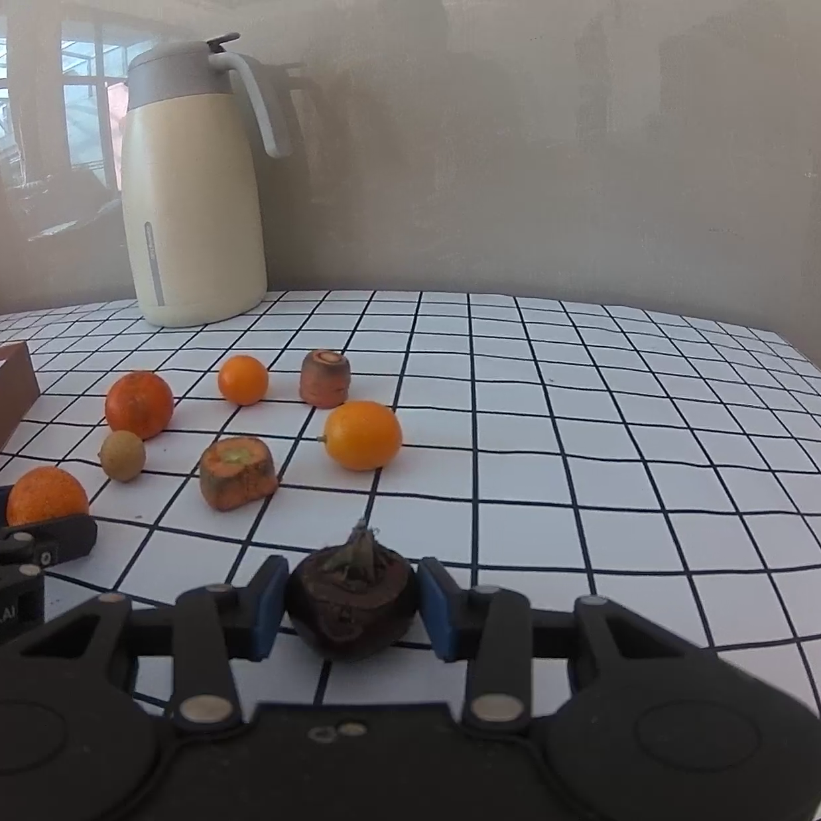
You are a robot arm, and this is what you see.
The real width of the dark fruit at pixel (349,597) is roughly 36 millimetres.
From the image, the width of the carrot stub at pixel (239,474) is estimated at 34 millimetres.
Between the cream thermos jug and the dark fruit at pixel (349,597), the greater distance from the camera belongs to the cream thermos jug.
